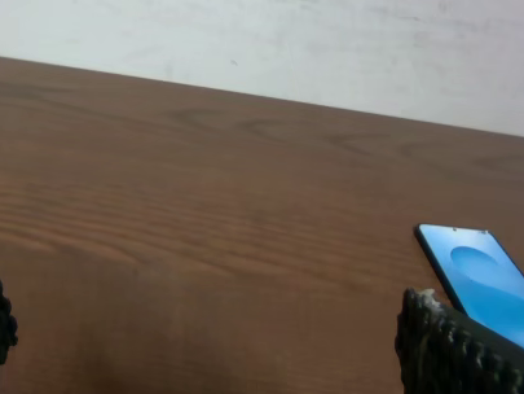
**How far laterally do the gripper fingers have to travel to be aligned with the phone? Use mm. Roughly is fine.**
right by 225 millimeters

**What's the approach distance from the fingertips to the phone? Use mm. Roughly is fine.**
184 millimeters

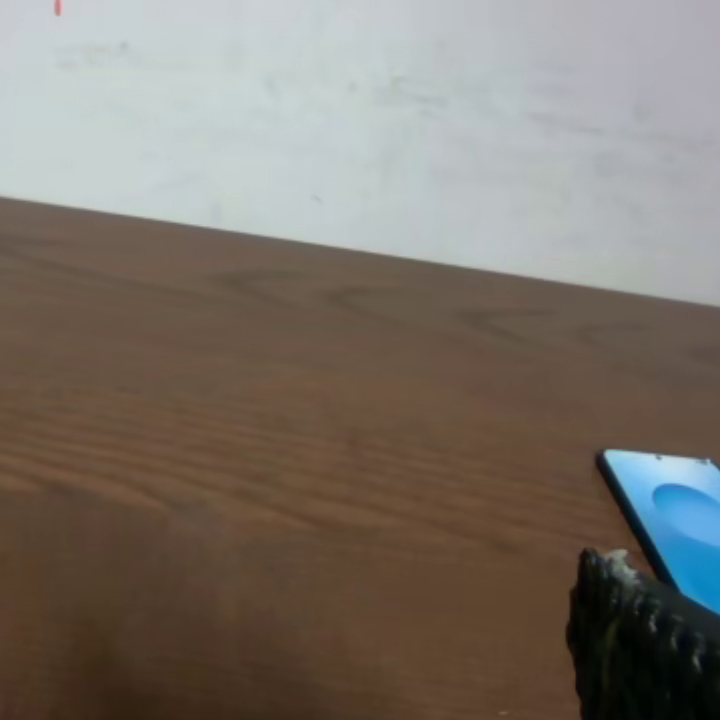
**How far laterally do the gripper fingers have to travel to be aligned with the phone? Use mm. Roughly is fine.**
right by 224 millimeters

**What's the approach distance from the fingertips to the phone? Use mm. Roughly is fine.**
183 millimeters

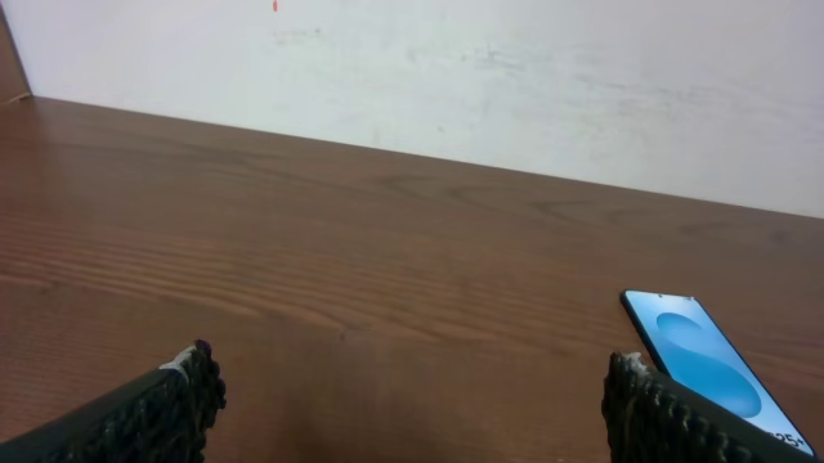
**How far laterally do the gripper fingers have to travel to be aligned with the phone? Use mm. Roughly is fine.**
right by 223 millimeters

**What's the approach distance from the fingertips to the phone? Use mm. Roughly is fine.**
186 millimeters

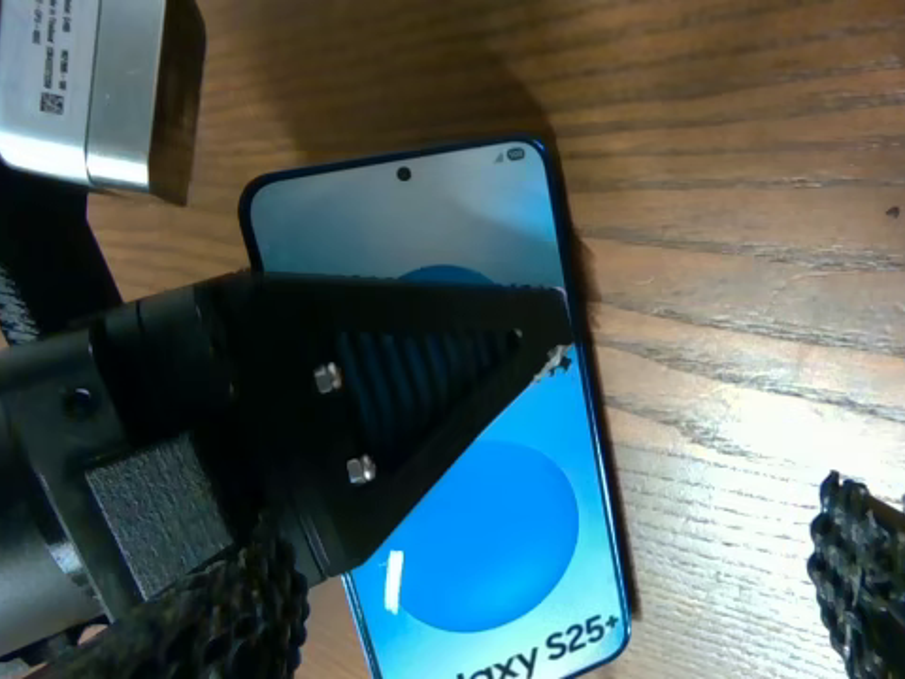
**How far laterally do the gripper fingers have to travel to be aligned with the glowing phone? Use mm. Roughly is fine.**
left by 13 millimeters

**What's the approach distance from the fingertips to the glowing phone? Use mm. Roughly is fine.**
57 millimeters

